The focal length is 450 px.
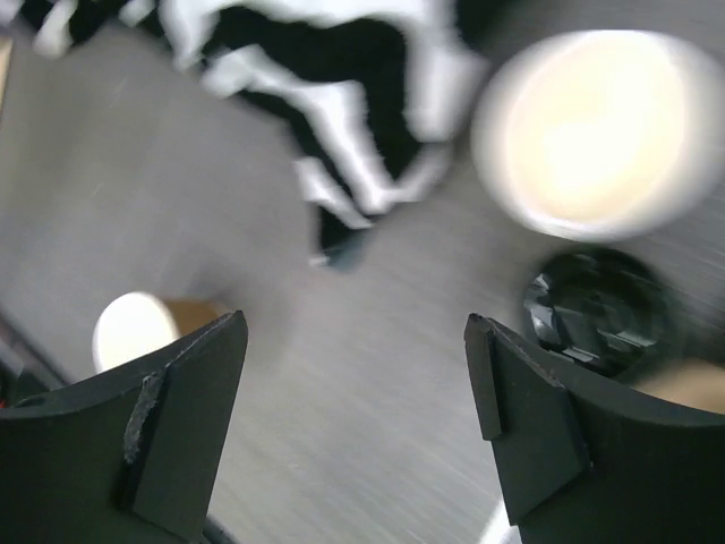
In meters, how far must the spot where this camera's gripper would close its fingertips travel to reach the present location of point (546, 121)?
0.132

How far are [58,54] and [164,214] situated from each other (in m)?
0.262

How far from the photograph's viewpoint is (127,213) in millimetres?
487

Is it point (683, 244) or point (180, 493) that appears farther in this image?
point (683, 244)

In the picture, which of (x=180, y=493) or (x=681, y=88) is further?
(x=681, y=88)

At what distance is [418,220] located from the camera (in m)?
0.368

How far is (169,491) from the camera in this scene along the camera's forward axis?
9.3 cm

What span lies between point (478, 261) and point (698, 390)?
0.528 feet

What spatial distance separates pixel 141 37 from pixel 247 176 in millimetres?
215

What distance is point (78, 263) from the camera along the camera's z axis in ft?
1.691

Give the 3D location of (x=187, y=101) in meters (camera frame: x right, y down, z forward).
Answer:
(-0.183, -0.176, 0.456)

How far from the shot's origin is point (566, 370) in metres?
0.096

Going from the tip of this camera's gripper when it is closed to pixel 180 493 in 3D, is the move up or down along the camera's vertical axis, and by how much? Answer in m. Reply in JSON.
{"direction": "down", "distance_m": 0.032}

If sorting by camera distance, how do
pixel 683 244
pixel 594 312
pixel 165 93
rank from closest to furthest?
pixel 594 312, pixel 683 244, pixel 165 93

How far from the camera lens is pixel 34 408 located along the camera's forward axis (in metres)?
0.066

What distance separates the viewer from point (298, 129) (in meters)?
0.353

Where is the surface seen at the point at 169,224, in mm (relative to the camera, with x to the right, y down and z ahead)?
(-205, -49, 465)

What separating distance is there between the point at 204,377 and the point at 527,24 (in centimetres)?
35.3

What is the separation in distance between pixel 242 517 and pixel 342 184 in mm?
337

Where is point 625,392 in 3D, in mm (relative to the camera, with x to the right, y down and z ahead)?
(49, 23, 83)

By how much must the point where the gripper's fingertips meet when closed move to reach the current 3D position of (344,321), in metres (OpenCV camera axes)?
(-0.014, 0.026, 0.243)

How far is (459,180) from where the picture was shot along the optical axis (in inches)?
14.00

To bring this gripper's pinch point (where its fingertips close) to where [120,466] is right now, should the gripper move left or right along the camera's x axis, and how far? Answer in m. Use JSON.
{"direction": "left", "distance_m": 0.038}

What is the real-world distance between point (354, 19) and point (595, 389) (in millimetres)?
237

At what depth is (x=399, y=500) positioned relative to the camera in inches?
14.74

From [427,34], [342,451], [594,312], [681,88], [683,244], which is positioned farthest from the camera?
[342,451]

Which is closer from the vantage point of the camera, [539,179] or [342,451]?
[539,179]
